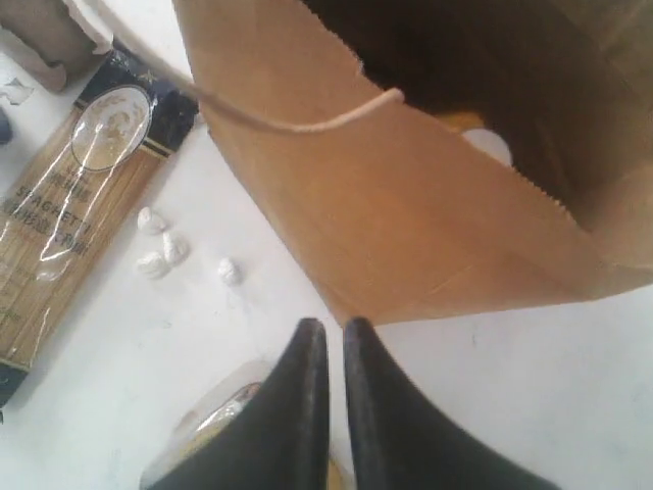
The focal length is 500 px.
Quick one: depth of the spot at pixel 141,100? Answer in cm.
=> I'd say 38.5cm.
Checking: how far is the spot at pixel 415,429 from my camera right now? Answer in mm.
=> Looks like 72mm.
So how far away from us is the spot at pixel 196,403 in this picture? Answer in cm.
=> It's 38.5cm away.
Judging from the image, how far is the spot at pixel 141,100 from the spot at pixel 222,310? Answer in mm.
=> About 174mm.
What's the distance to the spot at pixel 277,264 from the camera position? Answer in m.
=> Maybe 0.413m.
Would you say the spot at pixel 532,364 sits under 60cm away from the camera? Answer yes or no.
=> Yes
